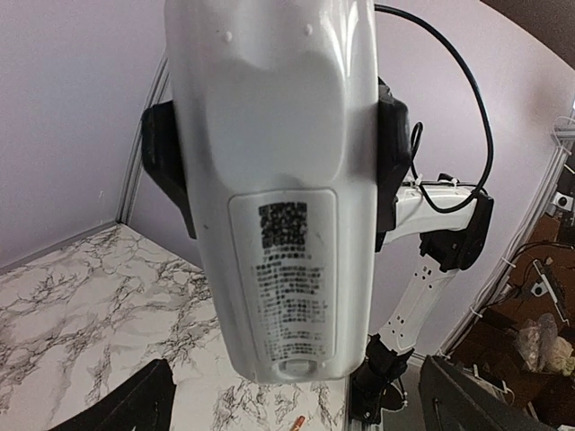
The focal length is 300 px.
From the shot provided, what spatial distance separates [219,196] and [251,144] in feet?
0.045

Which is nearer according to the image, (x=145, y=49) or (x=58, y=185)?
(x=58, y=185)

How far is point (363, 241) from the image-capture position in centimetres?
7.7

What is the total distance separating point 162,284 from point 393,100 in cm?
67.7

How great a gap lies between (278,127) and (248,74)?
0.041ft

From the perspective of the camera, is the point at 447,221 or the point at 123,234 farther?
the point at 123,234

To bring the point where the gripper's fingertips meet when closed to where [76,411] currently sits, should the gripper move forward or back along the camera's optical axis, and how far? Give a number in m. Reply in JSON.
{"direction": "forward", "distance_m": 0.192}

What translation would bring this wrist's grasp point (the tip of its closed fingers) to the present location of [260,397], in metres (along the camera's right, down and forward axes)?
(-0.058, 0.253, 0.375)

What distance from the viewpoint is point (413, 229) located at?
0.313 metres

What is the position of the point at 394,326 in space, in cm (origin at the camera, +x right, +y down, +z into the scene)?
(18.0, 18.4, 49.4)

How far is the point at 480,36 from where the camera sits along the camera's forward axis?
1.767 ft

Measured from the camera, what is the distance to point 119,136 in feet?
2.196

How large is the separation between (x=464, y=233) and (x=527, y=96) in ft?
1.651

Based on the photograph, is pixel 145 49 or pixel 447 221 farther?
pixel 145 49

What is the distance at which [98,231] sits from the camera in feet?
2.262

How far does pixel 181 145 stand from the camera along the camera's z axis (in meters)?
0.066

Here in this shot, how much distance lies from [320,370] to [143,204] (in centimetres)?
86.2

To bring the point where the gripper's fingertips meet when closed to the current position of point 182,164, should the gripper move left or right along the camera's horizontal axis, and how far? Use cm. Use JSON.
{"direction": "left", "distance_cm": 2.8}

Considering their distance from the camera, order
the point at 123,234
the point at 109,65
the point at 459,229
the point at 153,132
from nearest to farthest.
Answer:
the point at 153,132 < the point at 459,229 < the point at 109,65 < the point at 123,234

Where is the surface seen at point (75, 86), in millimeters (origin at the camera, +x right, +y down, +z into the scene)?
(-437, -271, 459)

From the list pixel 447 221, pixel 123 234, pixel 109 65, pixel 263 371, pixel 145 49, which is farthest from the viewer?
pixel 123 234

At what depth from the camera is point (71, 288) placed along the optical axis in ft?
1.572

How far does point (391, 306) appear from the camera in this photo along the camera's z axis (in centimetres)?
75.0

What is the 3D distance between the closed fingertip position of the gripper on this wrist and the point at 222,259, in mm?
51

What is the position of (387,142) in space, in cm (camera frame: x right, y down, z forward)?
(2.1, -1.8, 6.4)

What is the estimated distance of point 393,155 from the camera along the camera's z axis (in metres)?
0.064

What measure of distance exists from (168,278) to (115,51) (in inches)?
21.11
